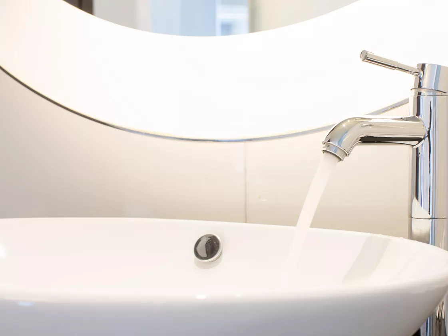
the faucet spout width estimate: 2.5 cm
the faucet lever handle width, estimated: 1.0 cm
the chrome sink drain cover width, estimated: 3.5 cm
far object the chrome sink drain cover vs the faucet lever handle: The chrome sink drain cover
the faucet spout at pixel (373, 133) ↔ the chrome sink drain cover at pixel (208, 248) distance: 27.1 cm
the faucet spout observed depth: 64.6 cm
